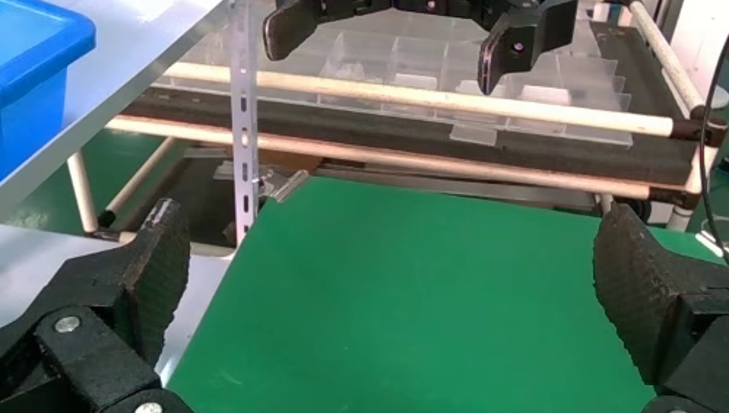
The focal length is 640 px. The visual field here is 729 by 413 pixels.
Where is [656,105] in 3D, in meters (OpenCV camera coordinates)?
(0.429, -0.148, 0.929)

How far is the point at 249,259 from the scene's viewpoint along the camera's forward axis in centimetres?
64.4

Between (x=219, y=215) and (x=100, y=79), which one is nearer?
(x=100, y=79)

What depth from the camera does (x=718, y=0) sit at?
1.377 metres

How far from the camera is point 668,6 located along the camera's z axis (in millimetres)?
1464

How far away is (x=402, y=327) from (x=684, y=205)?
503 millimetres

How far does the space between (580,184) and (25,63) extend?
746 mm

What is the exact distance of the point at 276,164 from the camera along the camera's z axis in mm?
928

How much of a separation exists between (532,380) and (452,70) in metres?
0.535

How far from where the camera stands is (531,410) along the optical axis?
530mm

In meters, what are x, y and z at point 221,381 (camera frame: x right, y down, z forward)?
(-0.118, 0.144, 0.527)

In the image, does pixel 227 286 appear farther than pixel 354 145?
No

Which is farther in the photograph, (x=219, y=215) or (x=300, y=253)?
(x=219, y=215)

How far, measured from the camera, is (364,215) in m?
0.717

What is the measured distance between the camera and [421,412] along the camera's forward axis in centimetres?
51.9

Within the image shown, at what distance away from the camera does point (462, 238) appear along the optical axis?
27.39 inches

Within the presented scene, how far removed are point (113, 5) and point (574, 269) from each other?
0.506m

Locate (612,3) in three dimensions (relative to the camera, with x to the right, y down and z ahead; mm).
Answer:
(500, -410, 1268)

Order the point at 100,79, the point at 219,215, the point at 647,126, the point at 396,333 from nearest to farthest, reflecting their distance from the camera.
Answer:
1. the point at 100,79
2. the point at 396,333
3. the point at 647,126
4. the point at 219,215

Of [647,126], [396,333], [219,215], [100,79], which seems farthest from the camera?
[219,215]

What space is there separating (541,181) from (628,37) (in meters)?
0.462

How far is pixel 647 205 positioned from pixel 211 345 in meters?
0.670

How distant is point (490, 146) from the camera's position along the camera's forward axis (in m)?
0.856
